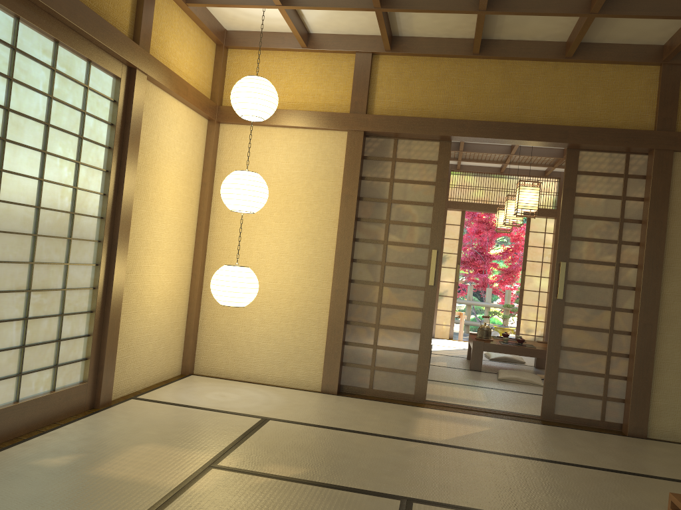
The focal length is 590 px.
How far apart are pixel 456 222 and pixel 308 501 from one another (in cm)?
805

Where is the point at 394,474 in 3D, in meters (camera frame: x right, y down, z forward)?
(0.29, 1.17, 3.13)

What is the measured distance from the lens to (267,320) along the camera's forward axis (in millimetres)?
5102

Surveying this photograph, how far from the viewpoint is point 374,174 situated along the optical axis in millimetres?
5116

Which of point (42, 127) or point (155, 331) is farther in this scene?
point (155, 331)

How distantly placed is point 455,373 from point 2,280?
484cm

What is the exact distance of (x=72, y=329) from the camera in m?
3.57

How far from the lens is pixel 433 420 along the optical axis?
4383mm

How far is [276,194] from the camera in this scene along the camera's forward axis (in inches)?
202

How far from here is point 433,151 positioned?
16.5 ft

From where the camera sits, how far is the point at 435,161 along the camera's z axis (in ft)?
16.5

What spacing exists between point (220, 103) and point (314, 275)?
174cm

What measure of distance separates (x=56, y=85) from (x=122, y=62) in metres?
0.63

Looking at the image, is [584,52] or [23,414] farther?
[584,52]

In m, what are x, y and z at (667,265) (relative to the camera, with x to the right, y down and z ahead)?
(2.53, 0.09, 4.57)

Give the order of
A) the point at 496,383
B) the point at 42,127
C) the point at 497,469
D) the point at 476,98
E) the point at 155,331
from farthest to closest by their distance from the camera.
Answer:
the point at 496,383, the point at 476,98, the point at 155,331, the point at 497,469, the point at 42,127

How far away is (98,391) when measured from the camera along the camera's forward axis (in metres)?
3.82

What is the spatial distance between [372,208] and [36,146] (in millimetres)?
2751

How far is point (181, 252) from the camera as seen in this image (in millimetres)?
4900

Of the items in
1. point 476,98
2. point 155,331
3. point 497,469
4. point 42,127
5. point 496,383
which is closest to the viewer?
point 42,127

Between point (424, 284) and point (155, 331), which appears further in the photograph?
point (424, 284)

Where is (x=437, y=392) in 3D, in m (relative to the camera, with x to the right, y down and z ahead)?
(0.89, 1.27, 5.44)

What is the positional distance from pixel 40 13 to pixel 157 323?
2.39 metres
